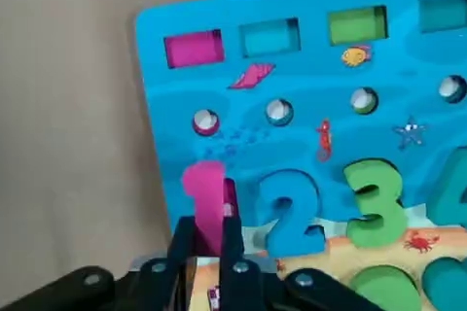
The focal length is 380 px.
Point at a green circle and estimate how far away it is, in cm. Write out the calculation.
Location: (383, 285)
Endpoints: (361, 270), (421, 307)
Apparent size = sqrt((421 - 361)**2 + (307 - 270)**2) = 70 px
Actual size ~ 3.2 cm
Depth = focal length * actual size / apparent size = 380 * 3.2 / 70 = 17.4 cm
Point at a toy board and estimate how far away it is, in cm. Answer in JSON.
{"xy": [356, 115], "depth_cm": 16.5}
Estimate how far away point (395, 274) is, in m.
0.173
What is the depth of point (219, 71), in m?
0.164
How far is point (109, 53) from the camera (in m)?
0.170
